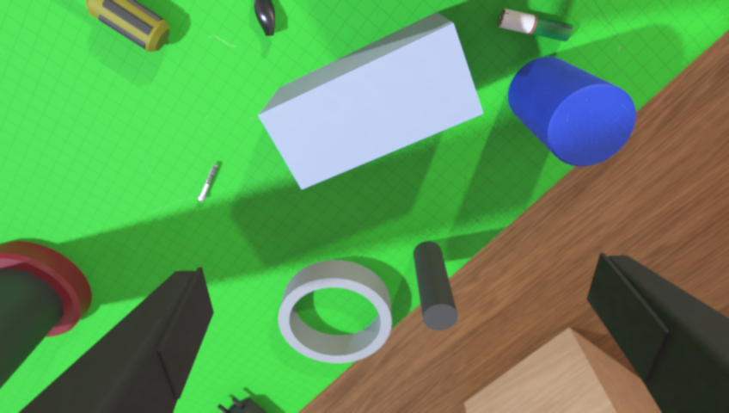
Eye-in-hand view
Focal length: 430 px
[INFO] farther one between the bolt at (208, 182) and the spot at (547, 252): The spot at (547, 252).
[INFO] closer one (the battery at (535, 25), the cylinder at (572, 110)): The cylinder.
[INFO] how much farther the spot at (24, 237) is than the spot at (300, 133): 11 cm.
